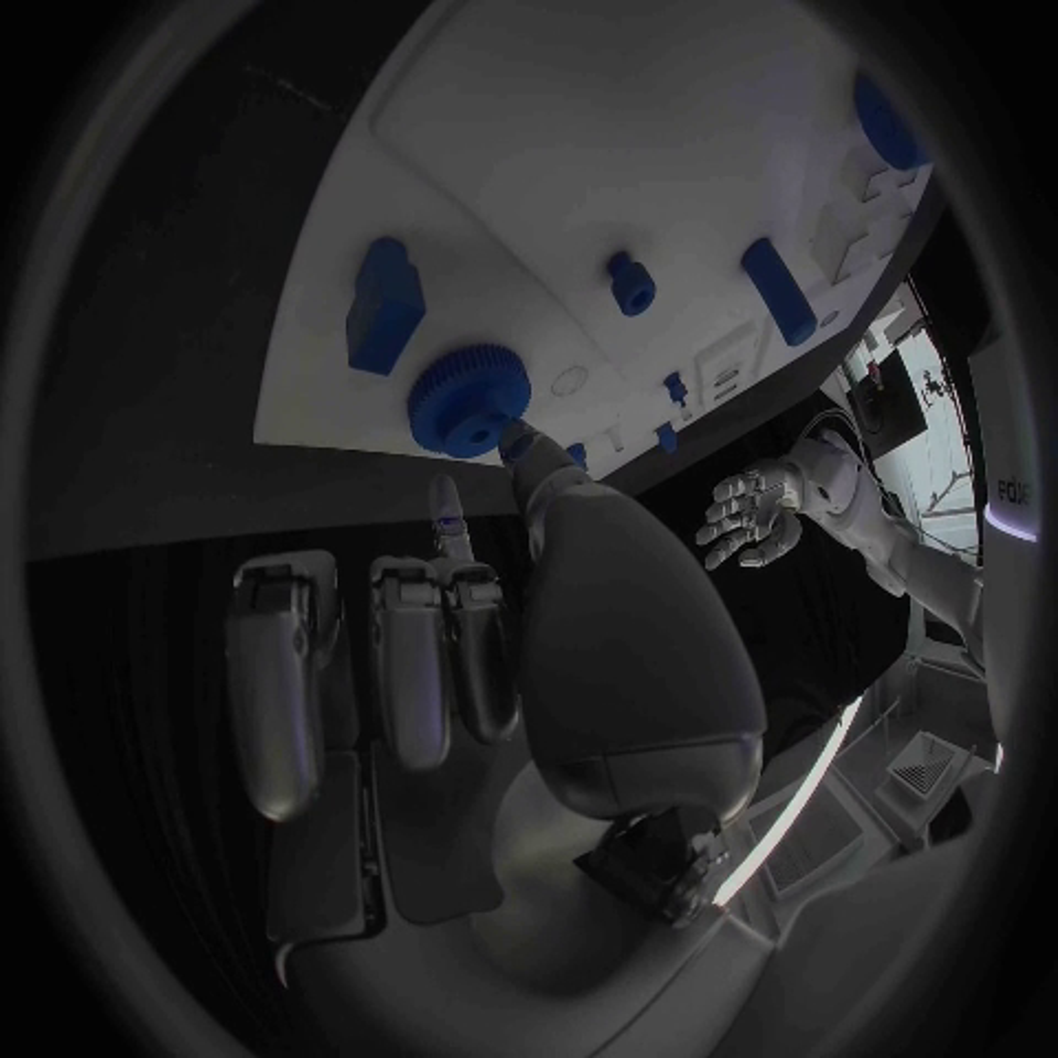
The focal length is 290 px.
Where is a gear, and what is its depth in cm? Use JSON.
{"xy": [466, 397], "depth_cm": 12.1}
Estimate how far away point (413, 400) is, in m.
0.12
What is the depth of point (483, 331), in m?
0.11
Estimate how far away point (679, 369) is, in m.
0.20
